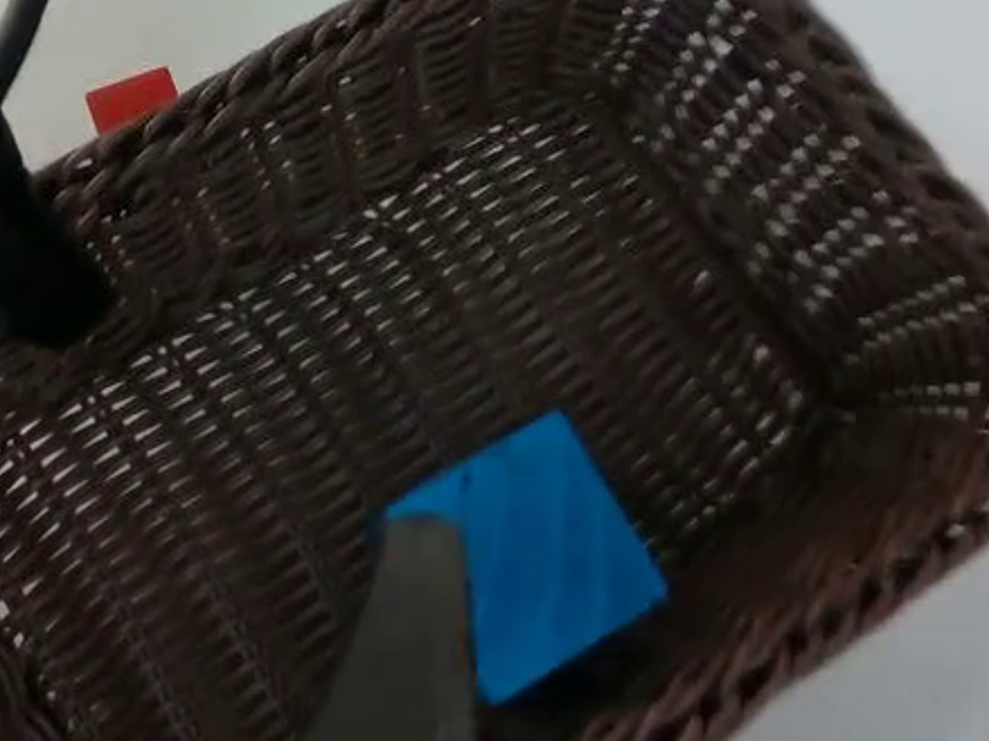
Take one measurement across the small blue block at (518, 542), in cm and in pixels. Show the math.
Actual size ≈ 5.4 cm
Edges: (471, 459), (581, 653)
Apparent size = √((581 − 471)² + (653 − 459)²) = 223 px
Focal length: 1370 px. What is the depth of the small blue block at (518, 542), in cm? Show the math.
Depth = focal length × actual size / apparent size = 1370 × 5.4 / 223 = 33.2 cm
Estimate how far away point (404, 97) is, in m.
0.431
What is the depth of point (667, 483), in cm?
40.1
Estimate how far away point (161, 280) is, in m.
0.414
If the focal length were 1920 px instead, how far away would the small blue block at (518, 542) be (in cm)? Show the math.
Depth = focal length × actual size / apparent size = 1920 × 5.4 / 223 = 46.5 cm
